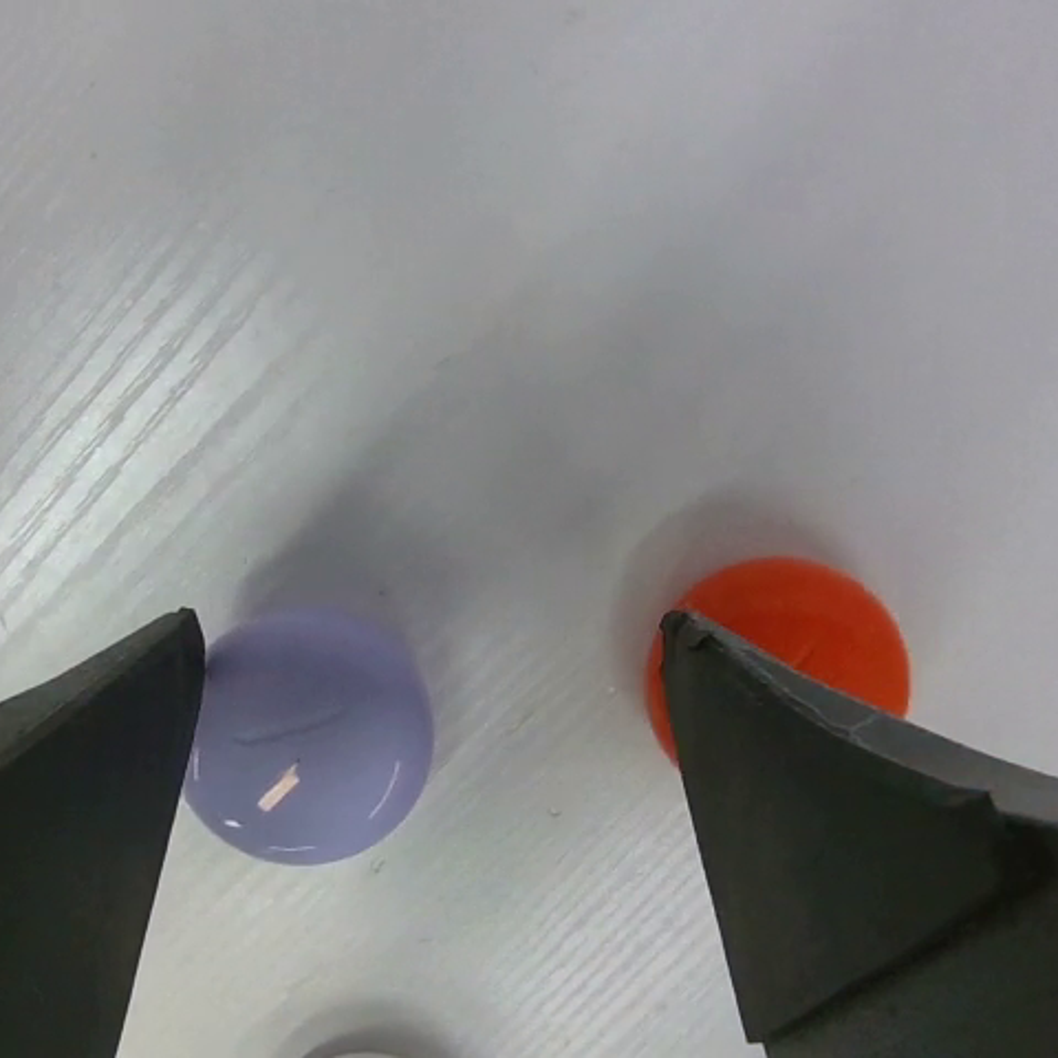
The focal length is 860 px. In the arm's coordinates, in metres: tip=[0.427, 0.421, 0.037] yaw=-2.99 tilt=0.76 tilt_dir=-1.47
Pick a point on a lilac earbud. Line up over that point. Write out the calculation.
Lilac earbud: pixel (311, 759)
Where the gripper would land: (426, 604)
Offset right in the picture ~ -0.022 m
Offset up in the picture ~ -0.025 m
Picture right, in the arm's axes = (cos(yaw), sin(yaw)) = (cos(-2.99), sin(-2.99)) = (-0.989, -0.151)
Picture up, in the arm's axes = (-sin(yaw), cos(yaw)) = (0.151, -0.989)
Move = offset right * picture right + offset up * picture up = -0.022 * (-0.989, -0.151) + (-0.025) * (0.151, -0.989) = (0.018, 0.028) m
Target = tip + move = (0.427, 0.421) + (0.018, 0.028) = (0.445, 0.449) m
Distance to move = sqrt(0.018**2 + 0.028**2) = 0.033 m
Lined up before the move (within 0.02 m)? 0.033 >= 0.02, so no
